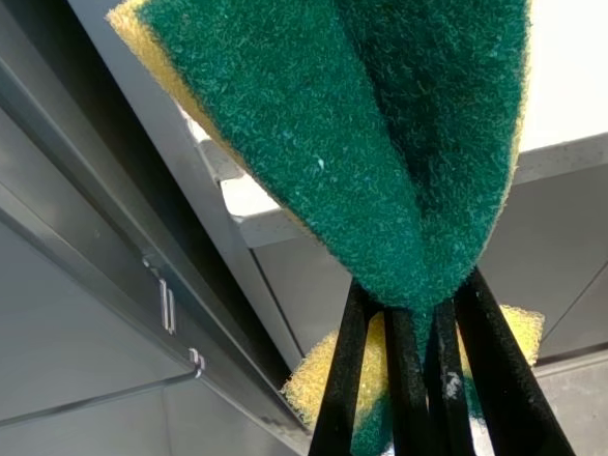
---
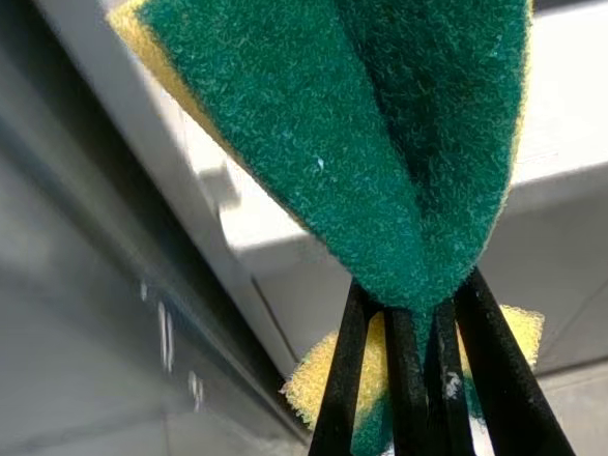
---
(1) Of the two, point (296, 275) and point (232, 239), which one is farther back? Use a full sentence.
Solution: Comparing point (232, 239) and point (296, 275), the more distant object is point (296, 275).
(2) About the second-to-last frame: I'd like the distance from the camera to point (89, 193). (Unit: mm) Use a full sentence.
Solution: The camera sees point (89, 193) at a depth of 283mm.
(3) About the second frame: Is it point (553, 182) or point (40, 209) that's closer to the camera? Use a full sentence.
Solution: Of point (553, 182) and point (40, 209), the lower depth value goes to point (40, 209).
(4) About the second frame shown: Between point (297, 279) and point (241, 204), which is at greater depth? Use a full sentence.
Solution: Of point (297, 279) and point (241, 204), the camera is farther from point (297, 279).
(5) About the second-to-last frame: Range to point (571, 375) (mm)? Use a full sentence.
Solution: Seen from the camera, point (571, 375) lies at a depth of 1033mm.
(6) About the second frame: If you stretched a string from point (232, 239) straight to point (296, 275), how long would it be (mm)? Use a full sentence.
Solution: distance from point (232, 239) to point (296, 275) is roughly 69mm
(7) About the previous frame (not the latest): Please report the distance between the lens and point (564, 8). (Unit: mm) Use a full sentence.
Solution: In camera coordinates, point (564, 8) has a depth of 393mm.
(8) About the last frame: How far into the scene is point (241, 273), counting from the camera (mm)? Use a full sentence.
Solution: From the lens, point (241, 273) is about 390mm away.
